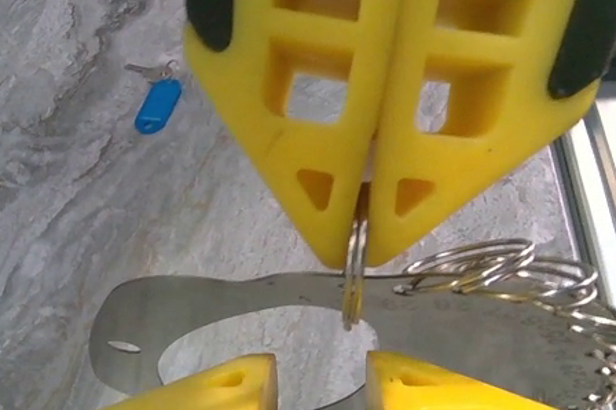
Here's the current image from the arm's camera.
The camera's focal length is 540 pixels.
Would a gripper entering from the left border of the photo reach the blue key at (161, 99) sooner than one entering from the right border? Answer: yes
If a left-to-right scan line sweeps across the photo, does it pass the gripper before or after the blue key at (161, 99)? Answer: after
